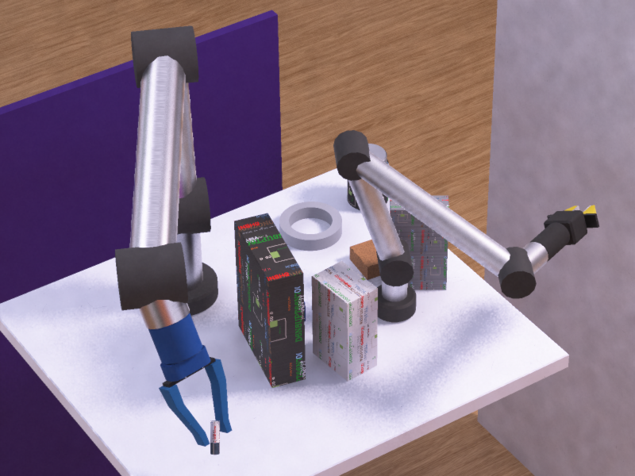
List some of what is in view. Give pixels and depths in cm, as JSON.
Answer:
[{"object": "battery", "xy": [214, 437], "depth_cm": 324.6}, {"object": "box", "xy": [270, 300], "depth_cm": 335.0}]

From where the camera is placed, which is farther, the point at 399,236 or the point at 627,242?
the point at 627,242

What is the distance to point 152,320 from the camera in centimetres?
317.0

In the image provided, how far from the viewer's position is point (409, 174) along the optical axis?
5.292m

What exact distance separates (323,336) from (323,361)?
0.175 feet

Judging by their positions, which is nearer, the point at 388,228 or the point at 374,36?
the point at 388,228

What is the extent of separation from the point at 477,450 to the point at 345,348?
116.7 centimetres

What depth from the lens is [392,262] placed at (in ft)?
11.519

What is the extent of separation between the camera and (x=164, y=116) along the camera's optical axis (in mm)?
3319

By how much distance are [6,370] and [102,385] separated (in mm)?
663

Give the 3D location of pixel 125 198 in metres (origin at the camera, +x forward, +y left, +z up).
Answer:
(4.029, 0.359, 0.073)

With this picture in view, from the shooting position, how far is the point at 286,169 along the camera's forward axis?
531.5 cm

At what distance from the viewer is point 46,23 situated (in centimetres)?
584.7

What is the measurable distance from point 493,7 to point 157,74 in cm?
264.6

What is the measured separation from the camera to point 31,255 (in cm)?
397.1

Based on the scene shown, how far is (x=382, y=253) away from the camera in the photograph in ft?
11.528

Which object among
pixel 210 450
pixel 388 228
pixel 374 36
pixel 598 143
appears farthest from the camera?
pixel 374 36

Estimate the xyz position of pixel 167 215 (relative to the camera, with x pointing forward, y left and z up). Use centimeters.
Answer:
(321.3, 22.2, 3.4)
